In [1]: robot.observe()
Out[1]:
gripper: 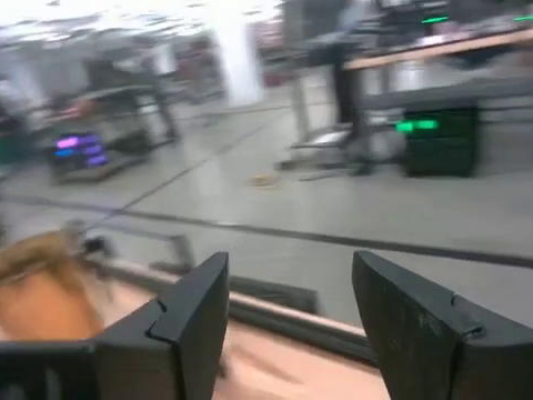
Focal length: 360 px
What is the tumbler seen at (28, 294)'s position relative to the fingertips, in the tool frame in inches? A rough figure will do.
left: 8; down: 5; forward: 6

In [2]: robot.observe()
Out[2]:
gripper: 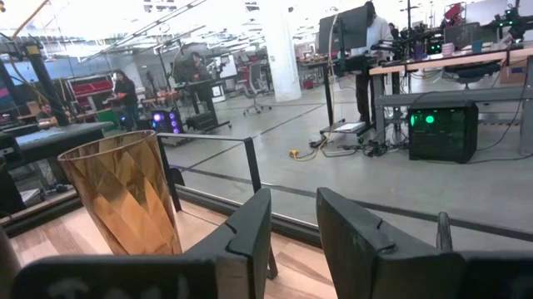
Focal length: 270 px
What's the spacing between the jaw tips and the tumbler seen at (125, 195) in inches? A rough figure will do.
9

